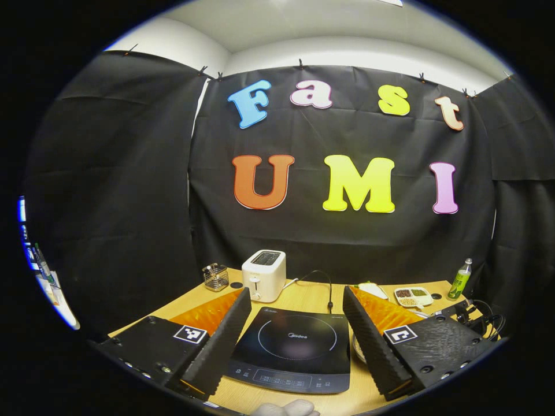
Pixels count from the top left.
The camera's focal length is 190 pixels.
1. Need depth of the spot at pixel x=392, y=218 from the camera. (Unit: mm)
About 713 millimetres.
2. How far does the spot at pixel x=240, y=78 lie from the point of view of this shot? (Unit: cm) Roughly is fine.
About 87 centimetres.
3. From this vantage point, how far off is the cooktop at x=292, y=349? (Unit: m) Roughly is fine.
About 0.30 metres.
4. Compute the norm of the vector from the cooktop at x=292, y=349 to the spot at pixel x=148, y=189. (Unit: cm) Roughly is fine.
About 86 centimetres.
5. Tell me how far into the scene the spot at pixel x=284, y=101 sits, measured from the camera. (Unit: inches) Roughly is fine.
About 32 inches.
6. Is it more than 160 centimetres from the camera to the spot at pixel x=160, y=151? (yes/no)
No.
